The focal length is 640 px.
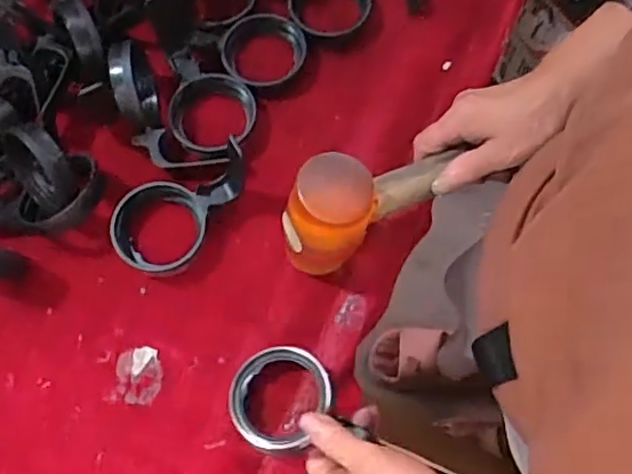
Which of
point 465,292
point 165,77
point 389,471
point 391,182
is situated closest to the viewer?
point 389,471

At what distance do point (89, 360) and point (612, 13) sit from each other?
43.7 centimetres

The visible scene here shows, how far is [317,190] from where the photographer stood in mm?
428

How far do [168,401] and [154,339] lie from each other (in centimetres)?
4.7

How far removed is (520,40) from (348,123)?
590mm

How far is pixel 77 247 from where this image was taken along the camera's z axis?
506 mm

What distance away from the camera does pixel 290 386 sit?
468mm

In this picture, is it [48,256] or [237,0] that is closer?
[48,256]

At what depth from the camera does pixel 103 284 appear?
49.9 centimetres

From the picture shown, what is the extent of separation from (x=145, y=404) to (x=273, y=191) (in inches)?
7.43

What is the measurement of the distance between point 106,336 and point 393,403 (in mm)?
744

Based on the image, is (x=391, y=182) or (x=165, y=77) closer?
(x=391, y=182)

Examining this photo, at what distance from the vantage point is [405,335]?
1.18m

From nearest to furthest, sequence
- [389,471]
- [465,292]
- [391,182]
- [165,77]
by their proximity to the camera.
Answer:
[389,471] → [391,182] → [165,77] → [465,292]

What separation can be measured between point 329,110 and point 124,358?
0.26 m

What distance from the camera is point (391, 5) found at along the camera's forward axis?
0.56 metres

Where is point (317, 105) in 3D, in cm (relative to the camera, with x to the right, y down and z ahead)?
(0.1, -11.0, 53.5)

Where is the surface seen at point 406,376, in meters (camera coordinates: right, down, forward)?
(0.160, 0.247, 1.156)

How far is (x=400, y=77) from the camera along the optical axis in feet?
1.79

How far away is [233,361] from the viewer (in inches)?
18.86

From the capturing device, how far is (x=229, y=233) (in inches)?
19.62

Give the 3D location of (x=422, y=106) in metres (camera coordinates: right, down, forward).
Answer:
(0.089, -0.109, 0.542)
